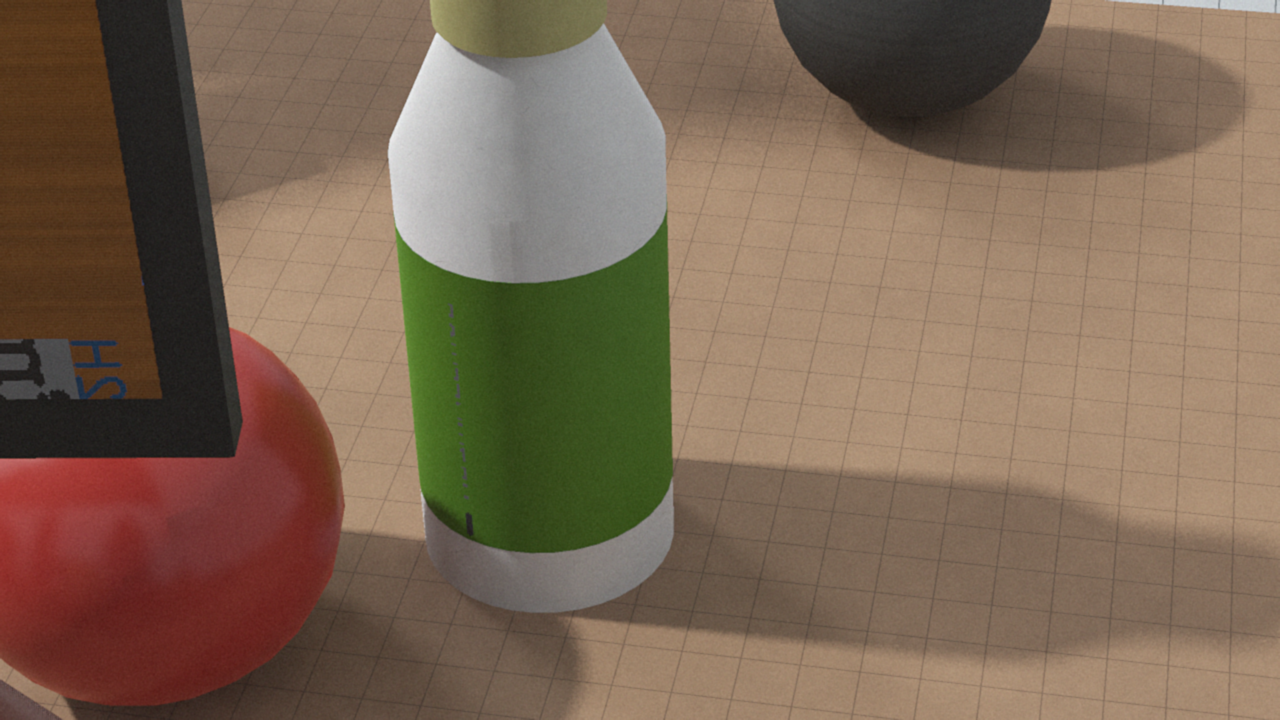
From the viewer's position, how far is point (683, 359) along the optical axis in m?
0.562

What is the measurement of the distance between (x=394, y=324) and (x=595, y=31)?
0.483 ft

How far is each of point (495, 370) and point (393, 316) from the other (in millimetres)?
116

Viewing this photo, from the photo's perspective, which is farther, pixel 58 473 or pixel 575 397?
pixel 575 397

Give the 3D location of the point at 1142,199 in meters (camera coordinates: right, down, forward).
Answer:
(0.116, -0.037, 0.607)

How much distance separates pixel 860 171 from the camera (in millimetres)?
619

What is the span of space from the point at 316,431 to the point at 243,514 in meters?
0.026

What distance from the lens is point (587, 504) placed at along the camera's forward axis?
0.485 metres

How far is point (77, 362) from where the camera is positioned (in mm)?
366

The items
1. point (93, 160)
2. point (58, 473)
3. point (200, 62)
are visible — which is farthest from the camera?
point (200, 62)

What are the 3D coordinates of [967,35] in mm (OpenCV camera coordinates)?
(74, -74, 599)

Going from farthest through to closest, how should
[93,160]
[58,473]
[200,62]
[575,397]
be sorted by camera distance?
[200,62] > [575,397] > [58,473] > [93,160]

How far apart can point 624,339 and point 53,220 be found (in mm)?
140

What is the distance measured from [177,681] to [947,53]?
243 millimetres

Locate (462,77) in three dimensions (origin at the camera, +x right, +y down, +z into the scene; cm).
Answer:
(-3.0, -4.8, 44.4)

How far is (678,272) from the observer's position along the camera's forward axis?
1.930 ft

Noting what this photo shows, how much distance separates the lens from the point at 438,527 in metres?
0.501

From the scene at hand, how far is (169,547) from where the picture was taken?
0.441 meters

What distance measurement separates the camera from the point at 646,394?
48.1cm

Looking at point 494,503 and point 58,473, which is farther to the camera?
point 494,503

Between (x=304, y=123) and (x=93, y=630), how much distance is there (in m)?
0.223

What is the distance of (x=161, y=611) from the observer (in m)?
0.444

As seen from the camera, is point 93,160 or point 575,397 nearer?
point 93,160
